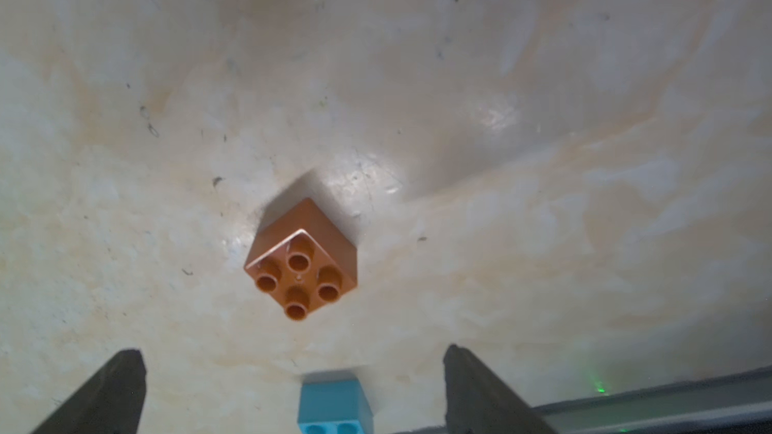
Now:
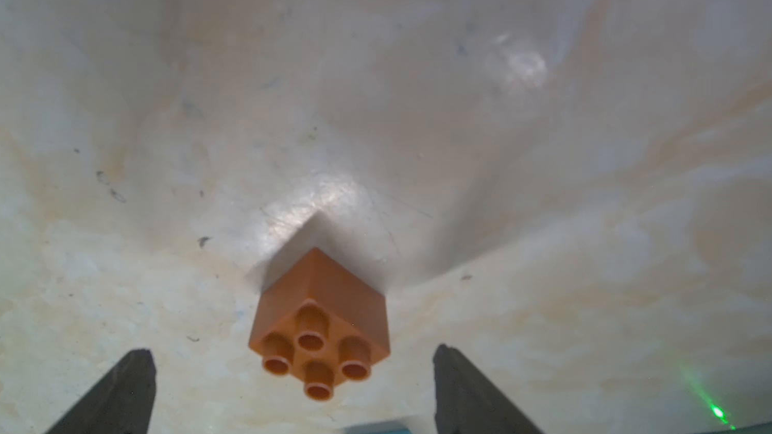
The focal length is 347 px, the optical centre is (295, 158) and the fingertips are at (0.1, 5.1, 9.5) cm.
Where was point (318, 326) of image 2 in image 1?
[305, 252]
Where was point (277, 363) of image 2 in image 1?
[267, 280]
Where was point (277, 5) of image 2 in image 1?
out of view
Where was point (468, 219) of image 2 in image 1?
[429, 189]
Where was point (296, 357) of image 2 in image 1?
[282, 278]
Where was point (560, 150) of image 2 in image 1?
[499, 142]
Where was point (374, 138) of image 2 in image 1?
[368, 112]
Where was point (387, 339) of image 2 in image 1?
[356, 279]
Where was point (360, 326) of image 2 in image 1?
[337, 261]
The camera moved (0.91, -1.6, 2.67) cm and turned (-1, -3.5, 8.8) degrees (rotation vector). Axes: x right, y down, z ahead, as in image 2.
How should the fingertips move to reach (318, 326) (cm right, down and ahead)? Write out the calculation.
Same point in image 1: (305, 252)
Lens distortion: small
Without the rotation = (305, 252) rotated by (1, 3.5, -8.8) degrees = (340, 242)
Shift in y = 242 - 326 = -84 px
Pixels from centre = 242 - 158 = 84 px
Depth = (focal length * move down - pixels from centre * move ahead) / shift = (347 * (-1.6) - 84 * 2.67) / (-84) = (-555.2 - 224.28) / (-84) = -779.48 / (-84) = 9.3 cm
Right of the camera ≈ 0.6 cm
Down from the camera ≈ 4.2 cm
Offset = (right, down, depth) - fingertips = (0.6, 4.2, 9.3) - (0.1, 5.1, 9.5) = (0.5, -0.9, -0.2) cm
Between the fingers? yes
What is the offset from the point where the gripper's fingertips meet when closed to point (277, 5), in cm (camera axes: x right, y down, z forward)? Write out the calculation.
Same point in image 1: out of view, so can't triangulate
Depth by eye ≈ 7.7 cm
Right of the camera ≈ -0.4 cm
Down from the camera ≈ -3.2 cm
Offset = (right, down, depth) - fingertips = (-0.4, -3.2, 7.7) - (0.1, 5.1, 9.5) = (-0.5, -8.3, -1.8) cm
Between the fingers? no
